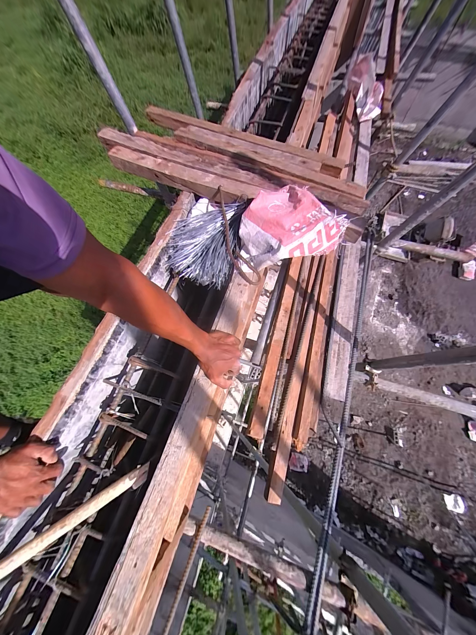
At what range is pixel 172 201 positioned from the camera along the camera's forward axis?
1.309 metres

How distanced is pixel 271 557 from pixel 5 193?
1.088 meters

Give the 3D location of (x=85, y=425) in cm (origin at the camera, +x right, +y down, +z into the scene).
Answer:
(-40.0, 28.4, 55.6)

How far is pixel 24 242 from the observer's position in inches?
7.80

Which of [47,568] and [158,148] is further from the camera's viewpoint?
[158,148]

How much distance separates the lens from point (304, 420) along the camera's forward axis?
779 mm

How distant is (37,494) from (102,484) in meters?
0.112

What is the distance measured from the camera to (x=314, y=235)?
49.8 centimetres

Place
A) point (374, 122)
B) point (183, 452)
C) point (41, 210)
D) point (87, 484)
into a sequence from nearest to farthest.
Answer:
point (41, 210)
point (183, 452)
point (87, 484)
point (374, 122)

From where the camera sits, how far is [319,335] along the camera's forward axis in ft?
2.938

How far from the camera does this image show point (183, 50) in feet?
3.662

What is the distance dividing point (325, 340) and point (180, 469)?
74.9 cm

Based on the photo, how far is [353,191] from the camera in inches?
25.04

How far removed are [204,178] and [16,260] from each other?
0.614m

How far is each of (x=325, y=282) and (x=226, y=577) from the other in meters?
2.397

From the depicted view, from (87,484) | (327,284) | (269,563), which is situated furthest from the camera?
(327,284)

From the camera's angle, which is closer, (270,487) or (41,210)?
(41,210)

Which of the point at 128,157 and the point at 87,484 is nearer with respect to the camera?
the point at 87,484

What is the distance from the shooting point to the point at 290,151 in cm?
70.2

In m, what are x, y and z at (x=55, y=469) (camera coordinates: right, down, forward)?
(-0.390, 0.323, 0.452)

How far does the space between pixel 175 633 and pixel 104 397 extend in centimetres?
194.5

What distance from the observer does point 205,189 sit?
675mm

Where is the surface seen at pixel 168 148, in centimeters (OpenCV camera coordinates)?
(-24.3, -59.6, 74.8)
